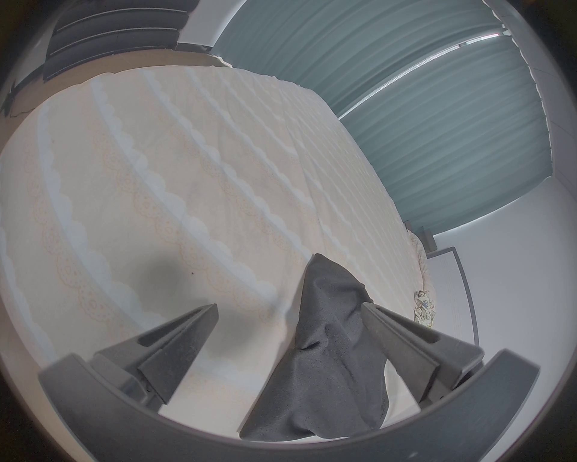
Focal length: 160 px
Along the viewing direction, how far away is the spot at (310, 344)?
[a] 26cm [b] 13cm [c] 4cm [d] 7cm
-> [b]
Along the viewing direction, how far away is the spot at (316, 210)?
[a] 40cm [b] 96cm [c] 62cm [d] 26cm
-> [d]
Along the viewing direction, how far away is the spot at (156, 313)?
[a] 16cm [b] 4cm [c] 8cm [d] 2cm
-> [c]
